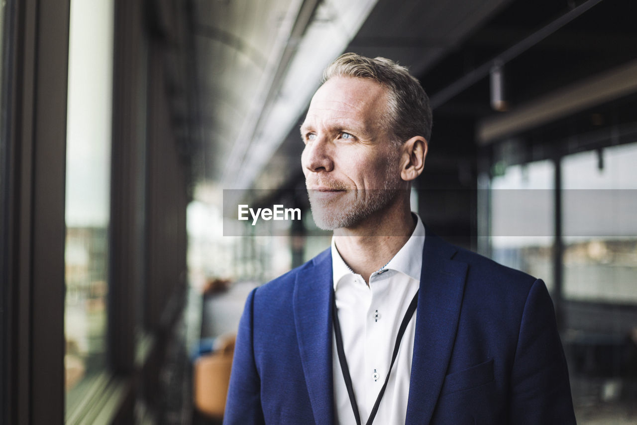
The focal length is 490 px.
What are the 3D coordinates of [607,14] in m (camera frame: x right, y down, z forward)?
(0.72, -0.49, 1.22)

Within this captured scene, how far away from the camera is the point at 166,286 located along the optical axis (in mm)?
7488

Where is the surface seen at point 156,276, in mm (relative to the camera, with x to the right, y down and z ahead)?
(-1844, 723, 5574)

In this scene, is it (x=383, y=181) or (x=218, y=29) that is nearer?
(x=383, y=181)

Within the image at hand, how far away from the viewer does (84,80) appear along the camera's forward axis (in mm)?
2488

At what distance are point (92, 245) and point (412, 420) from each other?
2213mm

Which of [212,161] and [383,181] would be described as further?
[212,161]

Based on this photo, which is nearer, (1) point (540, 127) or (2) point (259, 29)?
(2) point (259, 29)

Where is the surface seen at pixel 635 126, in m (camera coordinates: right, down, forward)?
(2.23, -0.60, 3.45)

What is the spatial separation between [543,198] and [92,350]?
4.35 metres

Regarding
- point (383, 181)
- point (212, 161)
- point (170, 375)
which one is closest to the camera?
point (383, 181)

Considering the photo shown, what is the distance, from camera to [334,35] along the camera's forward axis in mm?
1521

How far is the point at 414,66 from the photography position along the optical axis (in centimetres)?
126

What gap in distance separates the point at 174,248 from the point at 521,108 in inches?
216

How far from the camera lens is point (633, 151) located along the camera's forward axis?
3666mm

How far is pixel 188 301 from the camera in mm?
6461

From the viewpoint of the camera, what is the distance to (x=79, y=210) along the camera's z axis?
7.93 feet

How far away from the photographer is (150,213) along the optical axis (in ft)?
16.4

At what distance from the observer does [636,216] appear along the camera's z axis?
4066mm

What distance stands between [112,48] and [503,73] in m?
2.56

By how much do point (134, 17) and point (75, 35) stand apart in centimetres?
125

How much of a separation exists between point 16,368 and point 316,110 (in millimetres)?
1151

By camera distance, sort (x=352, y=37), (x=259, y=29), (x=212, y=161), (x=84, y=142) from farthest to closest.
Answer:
(x=259, y=29)
(x=84, y=142)
(x=212, y=161)
(x=352, y=37)
